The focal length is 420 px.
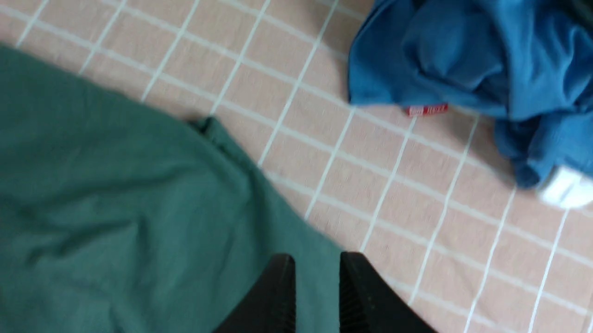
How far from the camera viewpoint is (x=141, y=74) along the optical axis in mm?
301

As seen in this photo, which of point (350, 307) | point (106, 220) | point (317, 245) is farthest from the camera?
point (317, 245)

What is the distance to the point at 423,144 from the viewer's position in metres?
0.324

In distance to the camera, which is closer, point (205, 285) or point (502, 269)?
point (205, 285)

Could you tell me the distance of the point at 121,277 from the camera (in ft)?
0.834

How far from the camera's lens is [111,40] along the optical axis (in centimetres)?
30.1

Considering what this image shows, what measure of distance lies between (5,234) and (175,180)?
0.101 metres

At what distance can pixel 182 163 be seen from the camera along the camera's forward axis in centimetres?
27.7

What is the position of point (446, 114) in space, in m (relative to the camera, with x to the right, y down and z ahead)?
(0.110, -0.047, 0.330)

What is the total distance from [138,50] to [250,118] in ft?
0.306

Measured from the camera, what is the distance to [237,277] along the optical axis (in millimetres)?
286

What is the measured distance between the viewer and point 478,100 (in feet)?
0.871

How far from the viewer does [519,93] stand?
0.798 feet

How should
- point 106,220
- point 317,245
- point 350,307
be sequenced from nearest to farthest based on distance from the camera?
point 350,307, point 106,220, point 317,245

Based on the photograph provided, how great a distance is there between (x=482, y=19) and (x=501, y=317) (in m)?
0.215

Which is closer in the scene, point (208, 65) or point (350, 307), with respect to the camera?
point (350, 307)

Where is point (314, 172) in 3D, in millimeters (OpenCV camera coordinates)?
(7, -1, 309)

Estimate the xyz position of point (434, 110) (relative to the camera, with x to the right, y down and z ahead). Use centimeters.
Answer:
(10.0, -5.0, 32.6)

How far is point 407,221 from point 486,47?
0.134 metres

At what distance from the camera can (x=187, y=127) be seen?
0.279 metres

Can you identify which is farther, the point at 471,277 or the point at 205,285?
the point at 471,277

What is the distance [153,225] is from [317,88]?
153 millimetres

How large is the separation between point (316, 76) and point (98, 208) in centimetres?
17.6
